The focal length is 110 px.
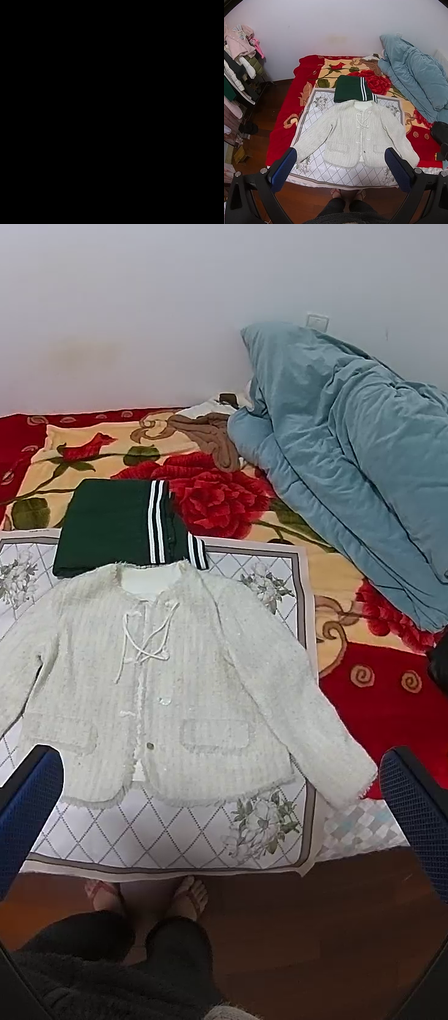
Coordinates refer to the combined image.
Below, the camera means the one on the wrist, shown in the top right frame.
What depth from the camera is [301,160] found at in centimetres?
62.1

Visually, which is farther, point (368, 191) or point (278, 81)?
point (278, 81)

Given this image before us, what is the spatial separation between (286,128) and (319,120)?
28.5 cm

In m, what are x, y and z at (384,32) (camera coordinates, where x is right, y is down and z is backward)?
(0.556, -0.951, -0.903)

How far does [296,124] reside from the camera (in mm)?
788

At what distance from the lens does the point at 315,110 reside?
0.855 metres

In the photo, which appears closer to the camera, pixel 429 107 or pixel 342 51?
pixel 429 107

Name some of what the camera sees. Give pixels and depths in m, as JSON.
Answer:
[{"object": "white knitted cardigan", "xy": [355, 133], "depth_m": 0.712}, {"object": "blue quilt", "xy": [414, 82], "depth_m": 0.759}, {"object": "pale diamond-patterned cloth", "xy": [311, 106], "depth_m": 0.881}, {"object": "red floral blanket", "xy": [281, 131], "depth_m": 0.762}]

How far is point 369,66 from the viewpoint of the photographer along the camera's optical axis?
1.109 metres

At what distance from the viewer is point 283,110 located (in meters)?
0.861

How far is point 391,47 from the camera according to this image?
2.783 feet

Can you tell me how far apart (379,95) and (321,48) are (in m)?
0.965

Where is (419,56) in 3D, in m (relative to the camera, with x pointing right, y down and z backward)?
(0.777, -0.544, -0.674)

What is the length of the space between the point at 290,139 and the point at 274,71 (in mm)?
1487

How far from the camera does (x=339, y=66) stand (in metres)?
1.153

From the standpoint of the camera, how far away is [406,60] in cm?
80.1

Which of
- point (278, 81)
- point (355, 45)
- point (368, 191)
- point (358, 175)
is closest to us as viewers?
point (358, 175)

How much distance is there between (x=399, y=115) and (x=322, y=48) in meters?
1.215
